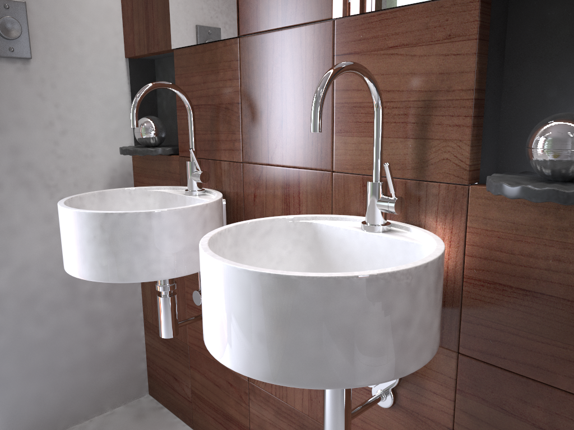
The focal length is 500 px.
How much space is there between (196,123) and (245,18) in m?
0.35

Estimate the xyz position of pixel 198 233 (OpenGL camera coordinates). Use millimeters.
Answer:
(-213, -44, -1201)

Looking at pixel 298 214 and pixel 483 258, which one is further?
pixel 298 214

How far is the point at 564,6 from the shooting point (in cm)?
83

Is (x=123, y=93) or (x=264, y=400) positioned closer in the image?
(x=264, y=400)

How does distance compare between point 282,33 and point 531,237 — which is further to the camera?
point 282,33

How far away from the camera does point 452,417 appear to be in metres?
0.96

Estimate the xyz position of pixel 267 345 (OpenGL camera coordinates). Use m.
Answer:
(-0.03, -0.18, -0.70)

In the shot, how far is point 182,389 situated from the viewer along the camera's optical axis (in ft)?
5.74

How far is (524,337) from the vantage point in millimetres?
837

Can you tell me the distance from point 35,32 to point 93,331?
1004 mm

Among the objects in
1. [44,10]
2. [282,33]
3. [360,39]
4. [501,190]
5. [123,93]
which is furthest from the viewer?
[123,93]

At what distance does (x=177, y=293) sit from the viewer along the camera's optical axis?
5.48 feet

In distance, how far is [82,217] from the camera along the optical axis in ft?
3.71

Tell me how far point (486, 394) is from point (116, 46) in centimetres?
151

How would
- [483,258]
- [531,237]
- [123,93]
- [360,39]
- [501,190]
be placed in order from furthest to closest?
[123,93]
[360,39]
[483,258]
[531,237]
[501,190]

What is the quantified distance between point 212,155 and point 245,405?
74 centimetres

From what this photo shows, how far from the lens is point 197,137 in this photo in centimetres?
146

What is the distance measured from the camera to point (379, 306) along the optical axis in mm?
681

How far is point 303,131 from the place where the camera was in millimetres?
1141

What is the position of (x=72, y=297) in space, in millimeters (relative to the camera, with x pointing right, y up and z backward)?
(-731, -279, -1691)

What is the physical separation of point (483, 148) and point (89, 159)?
1.28m

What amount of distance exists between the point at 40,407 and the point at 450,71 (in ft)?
5.38
